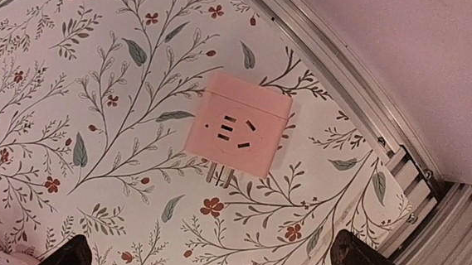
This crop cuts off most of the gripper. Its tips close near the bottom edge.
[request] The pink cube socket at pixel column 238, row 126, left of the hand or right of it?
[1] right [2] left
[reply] [1]
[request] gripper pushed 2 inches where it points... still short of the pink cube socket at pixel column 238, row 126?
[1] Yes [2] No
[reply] [1]
